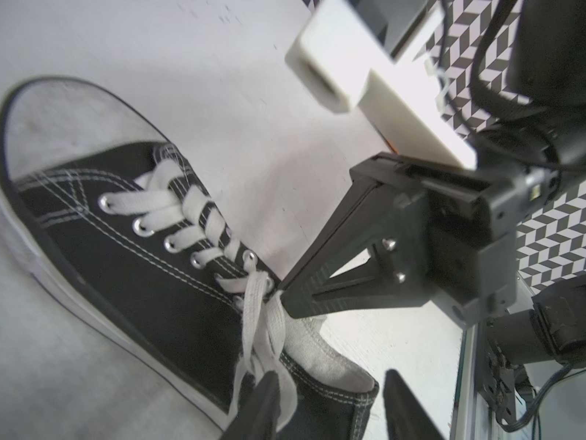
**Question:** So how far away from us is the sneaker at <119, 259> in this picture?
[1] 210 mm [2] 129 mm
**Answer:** [2]

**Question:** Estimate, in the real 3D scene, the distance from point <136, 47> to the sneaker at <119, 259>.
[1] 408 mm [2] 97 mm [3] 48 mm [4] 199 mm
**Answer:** [4]

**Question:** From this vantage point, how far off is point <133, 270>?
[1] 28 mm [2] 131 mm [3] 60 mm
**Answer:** [2]

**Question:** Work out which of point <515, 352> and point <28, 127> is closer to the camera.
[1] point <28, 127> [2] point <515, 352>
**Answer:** [1]

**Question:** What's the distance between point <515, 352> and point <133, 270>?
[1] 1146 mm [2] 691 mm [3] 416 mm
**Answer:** [3]

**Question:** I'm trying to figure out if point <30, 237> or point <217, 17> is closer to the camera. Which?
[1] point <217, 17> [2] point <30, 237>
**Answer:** [2]

